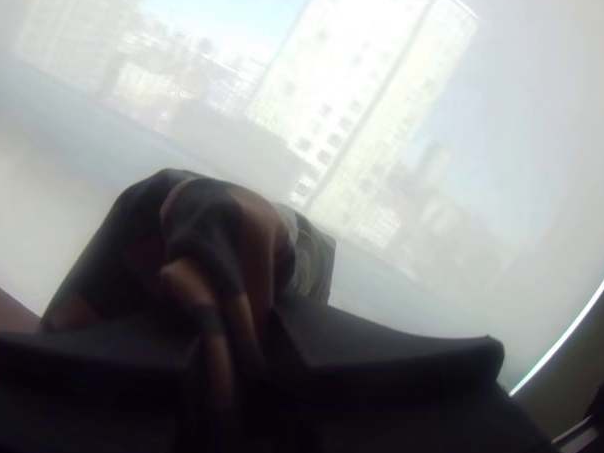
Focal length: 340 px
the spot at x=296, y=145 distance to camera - 15in
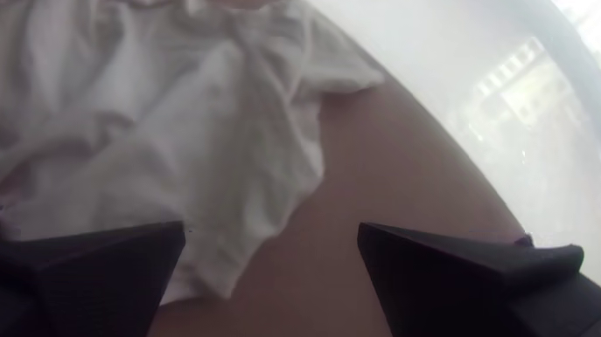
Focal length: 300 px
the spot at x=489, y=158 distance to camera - 15in
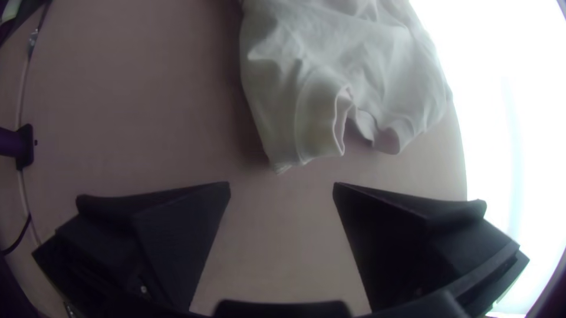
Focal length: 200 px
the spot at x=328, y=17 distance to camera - 6in
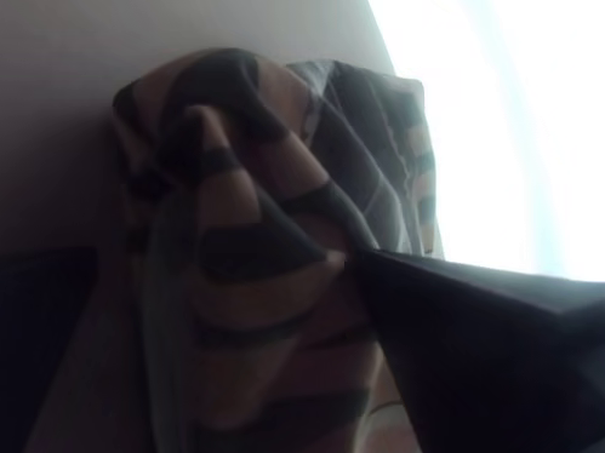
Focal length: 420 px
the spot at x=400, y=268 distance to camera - 4in
